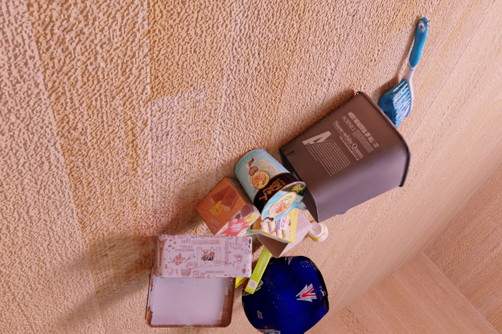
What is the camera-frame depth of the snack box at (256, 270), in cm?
125.3
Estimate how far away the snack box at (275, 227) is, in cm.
106.9
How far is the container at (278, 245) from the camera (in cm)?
119.9
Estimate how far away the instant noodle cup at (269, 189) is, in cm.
88.9
